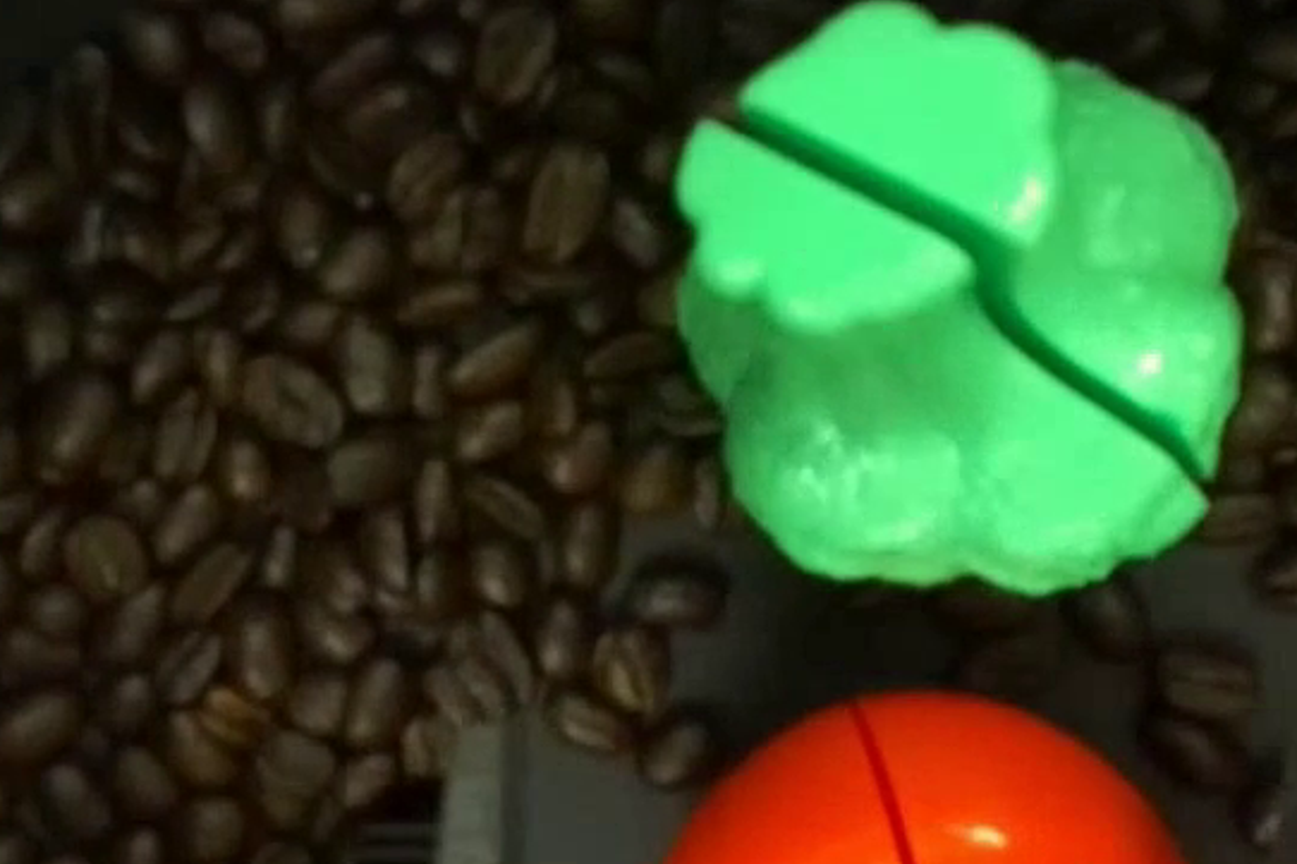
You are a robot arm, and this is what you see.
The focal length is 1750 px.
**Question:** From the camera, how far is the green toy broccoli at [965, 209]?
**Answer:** 5.2 in.

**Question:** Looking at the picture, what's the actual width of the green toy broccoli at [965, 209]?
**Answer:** 2.1 in.

